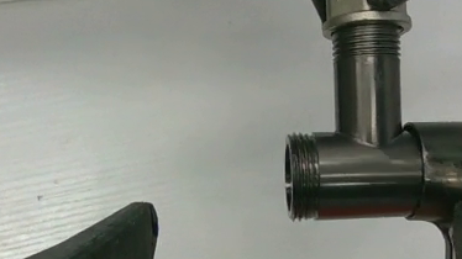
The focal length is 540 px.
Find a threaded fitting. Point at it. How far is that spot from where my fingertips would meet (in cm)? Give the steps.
Where the fingertips would meet: at (301, 211), depth ≈ 15.0 cm
Threaded fitting: at (300, 148), depth ≈ 14.8 cm
Forward = object depth - fingertip depth = 14.8 - 15.0 = -0.2 cm
Right of the fingertips ≈ 0.0 cm
Down from the fingertips ≈ -1.7 cm
Straight-line distance = √(forward² + right² + down²) = √((-0.2)² + 0.0² + (-1.7)²) = 1.7 cm
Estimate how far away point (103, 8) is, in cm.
35.4
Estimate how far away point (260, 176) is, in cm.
34.8
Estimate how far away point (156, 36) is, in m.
0.36
